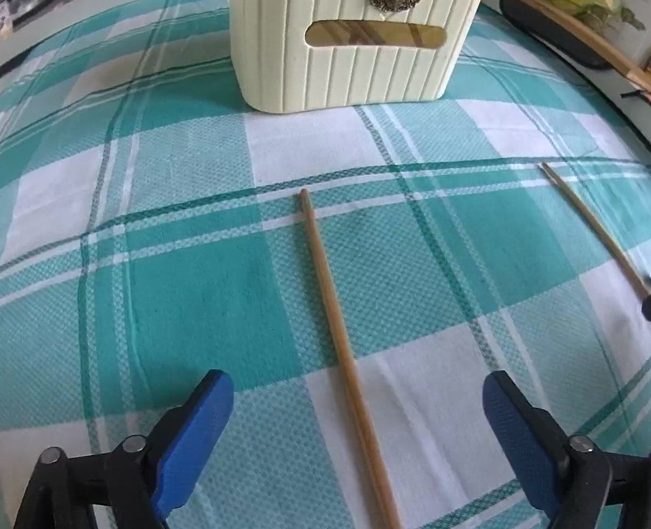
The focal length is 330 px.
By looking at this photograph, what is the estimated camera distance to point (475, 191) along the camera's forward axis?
18.7 centimetres

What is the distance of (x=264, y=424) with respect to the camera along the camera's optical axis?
116 mm

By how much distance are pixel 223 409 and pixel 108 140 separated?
0.200m

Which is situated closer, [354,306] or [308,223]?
[354,306]

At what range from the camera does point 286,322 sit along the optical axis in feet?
0.449

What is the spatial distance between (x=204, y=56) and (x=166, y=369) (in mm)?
270

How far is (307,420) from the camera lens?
0.385ft

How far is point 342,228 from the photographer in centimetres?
16.3

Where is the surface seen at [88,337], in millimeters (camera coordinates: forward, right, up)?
(123, -110, -31)

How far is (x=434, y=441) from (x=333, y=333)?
0.201 ft

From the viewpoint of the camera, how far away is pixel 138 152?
0.182m

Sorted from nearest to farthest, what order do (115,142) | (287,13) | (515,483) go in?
(515,483) → (287,13) → (115,142)

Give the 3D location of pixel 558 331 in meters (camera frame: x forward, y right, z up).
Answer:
(0.143, 0.122, -0.034)

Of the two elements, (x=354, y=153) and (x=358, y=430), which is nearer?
(x=358, y=430)

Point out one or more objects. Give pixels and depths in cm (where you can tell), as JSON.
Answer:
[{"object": "holder", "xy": [354, 38], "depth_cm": 16.9}, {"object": "cloth", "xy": [62, 206]}]

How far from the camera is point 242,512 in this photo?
9.6 centimetres

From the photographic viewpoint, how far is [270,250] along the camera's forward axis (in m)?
0.154

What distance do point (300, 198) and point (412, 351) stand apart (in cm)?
9.4
